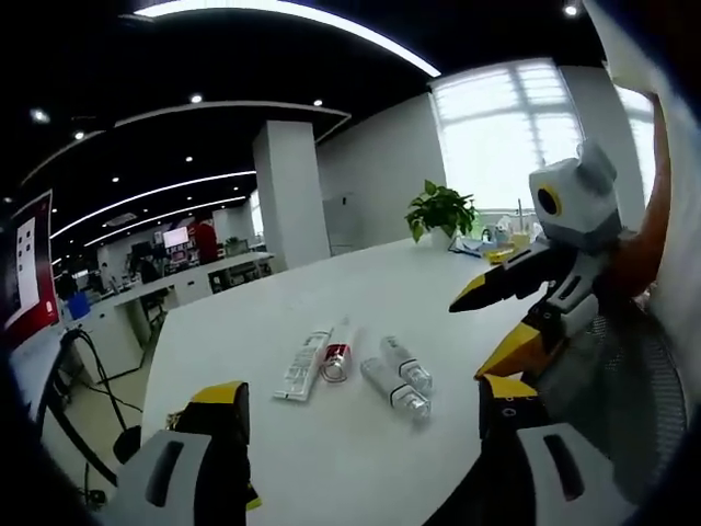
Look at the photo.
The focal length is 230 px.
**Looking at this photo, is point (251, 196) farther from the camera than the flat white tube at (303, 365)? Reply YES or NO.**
YES

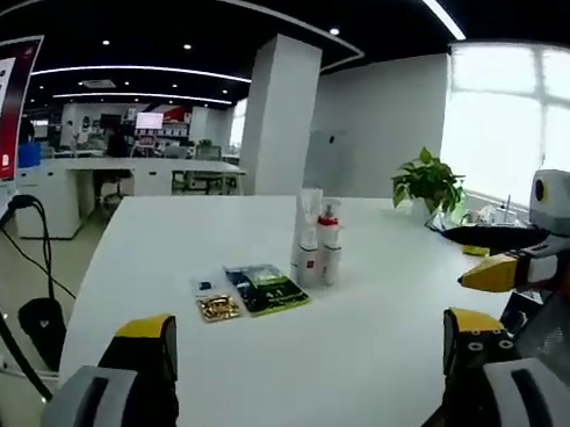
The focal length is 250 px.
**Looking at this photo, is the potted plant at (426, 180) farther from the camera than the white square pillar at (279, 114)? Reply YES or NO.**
NO

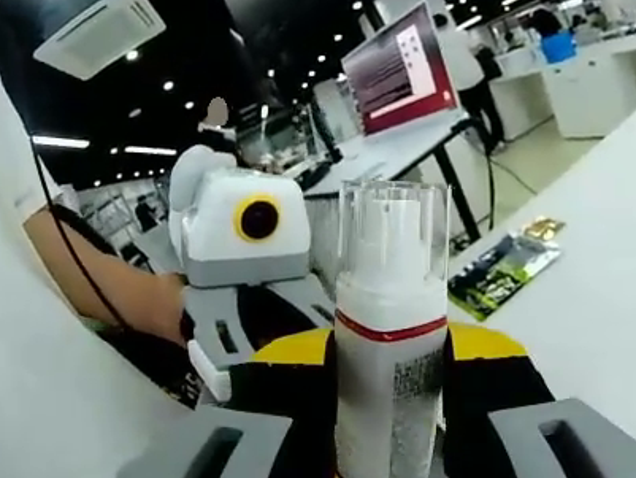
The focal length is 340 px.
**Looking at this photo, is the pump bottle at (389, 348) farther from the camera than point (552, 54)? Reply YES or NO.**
NO

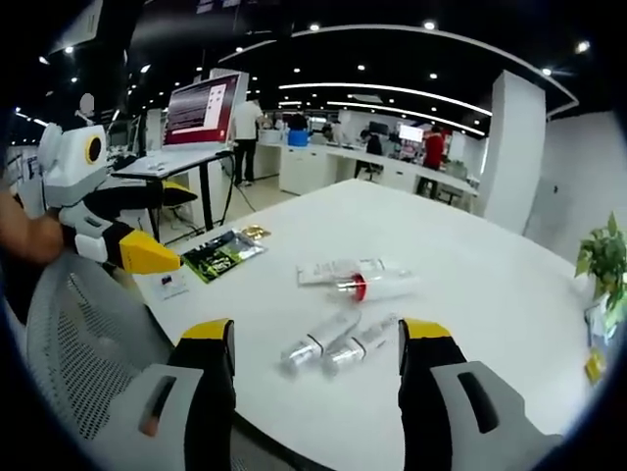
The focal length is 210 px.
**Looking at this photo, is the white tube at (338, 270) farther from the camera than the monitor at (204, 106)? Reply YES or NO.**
NO

